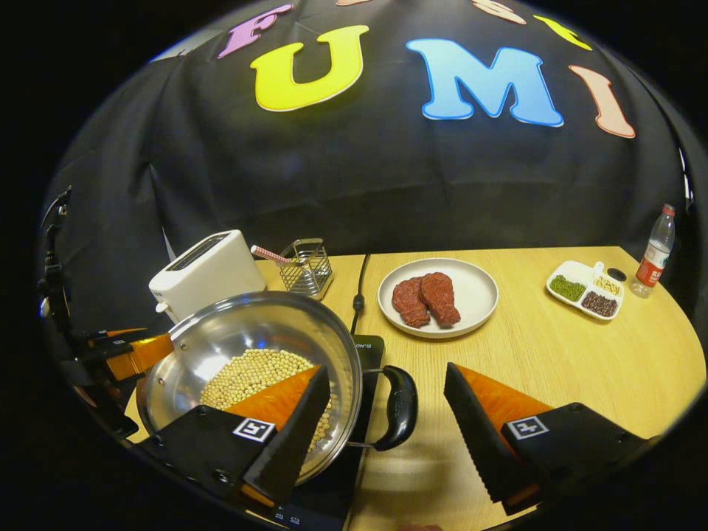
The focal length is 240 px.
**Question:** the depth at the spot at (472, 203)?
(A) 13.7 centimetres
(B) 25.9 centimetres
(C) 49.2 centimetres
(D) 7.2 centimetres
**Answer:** C

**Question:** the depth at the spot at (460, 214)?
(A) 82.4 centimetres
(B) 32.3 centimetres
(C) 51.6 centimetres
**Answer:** C

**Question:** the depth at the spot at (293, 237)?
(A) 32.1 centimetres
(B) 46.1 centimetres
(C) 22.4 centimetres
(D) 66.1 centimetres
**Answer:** D

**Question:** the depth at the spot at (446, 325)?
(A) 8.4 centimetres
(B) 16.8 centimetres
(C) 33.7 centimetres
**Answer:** C

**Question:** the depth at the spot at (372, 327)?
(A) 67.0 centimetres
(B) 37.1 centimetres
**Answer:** B

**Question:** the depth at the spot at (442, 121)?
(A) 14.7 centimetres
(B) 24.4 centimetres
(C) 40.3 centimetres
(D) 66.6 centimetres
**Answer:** C

